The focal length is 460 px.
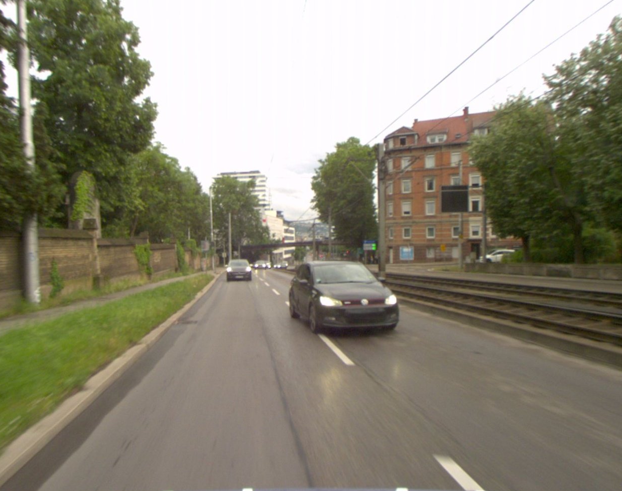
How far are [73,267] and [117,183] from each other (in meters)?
5.89

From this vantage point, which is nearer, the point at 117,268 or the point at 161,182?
the point at 117,268

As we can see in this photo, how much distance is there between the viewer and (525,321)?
9905mm

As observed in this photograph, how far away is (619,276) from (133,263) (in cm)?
2521

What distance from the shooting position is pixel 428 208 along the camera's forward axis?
6943 cm

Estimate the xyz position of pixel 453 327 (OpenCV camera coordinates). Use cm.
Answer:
(280, 169, 983)

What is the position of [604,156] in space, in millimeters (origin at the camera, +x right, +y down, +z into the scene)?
(14870, -4537, 26394)

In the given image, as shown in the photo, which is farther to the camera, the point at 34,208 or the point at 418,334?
the point at 34,208

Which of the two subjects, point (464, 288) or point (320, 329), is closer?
point (320, 329)

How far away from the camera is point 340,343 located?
27.8 ft

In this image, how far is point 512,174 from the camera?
1362 inches

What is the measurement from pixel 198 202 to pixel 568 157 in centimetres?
3377

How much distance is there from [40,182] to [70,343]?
21.1ft

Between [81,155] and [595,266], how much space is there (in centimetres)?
2992

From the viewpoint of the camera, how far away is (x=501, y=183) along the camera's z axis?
129 ft

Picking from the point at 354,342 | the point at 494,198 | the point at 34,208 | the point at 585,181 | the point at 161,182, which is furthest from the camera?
the point at 161,182

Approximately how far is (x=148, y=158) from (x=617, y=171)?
38.3 metres

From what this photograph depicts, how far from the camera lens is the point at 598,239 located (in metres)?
38.0

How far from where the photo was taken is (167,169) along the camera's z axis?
51418mm

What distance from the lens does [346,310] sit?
31.8ft

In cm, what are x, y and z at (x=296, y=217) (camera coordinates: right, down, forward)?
(-248, -352, 6038)

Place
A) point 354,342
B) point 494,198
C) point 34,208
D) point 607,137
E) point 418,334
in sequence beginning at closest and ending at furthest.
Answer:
1. point 354,342
2. point 418,334
3. point 34,208
4. point 607,137
5. point 494,198

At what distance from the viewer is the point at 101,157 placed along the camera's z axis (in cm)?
1924
